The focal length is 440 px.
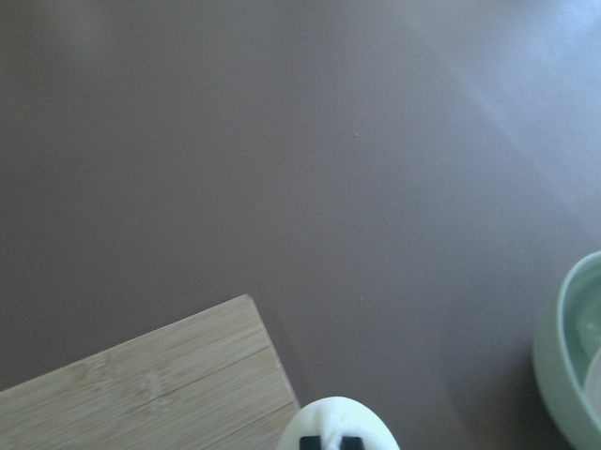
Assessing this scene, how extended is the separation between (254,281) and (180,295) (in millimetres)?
45

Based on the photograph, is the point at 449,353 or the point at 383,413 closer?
the point at 383,413

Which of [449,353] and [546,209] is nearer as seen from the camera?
[449,353]

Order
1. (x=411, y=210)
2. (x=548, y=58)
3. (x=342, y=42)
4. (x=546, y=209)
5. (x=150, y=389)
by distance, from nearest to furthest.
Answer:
1. (x=150, y=389)
2. (x=411, y=210)
3. (x=546, y=209)
4. (x=342, y=42)
5. (x=548, y=58)

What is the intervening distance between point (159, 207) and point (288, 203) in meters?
0.088

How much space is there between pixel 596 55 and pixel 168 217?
1.737 feet

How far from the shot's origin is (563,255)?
336 millimetres

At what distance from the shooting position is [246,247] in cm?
28.7

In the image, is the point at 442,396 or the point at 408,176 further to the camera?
the point at 408,176

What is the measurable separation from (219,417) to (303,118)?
239 millimetres

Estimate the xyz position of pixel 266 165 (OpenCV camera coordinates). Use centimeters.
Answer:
(-2.6, -4.7, 32.7)

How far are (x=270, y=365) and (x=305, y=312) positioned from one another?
0.046 meters

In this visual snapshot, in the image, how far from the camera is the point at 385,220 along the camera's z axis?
0.321 m

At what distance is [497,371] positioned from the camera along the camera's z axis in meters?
0.274

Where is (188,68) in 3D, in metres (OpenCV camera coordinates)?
(-0.095, -0.133, 0.367)

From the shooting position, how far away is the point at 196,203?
0.976ft

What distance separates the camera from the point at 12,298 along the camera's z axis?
241 mm

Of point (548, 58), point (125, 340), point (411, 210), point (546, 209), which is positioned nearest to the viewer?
point (125, 340)

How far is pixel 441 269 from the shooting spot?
307 millimetres

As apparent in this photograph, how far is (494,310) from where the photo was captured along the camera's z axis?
0.297m

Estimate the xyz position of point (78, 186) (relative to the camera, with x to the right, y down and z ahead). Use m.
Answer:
(-0.146, -0.027, 0.287)

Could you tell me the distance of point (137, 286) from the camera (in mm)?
258

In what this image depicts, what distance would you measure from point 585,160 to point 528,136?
0.057m
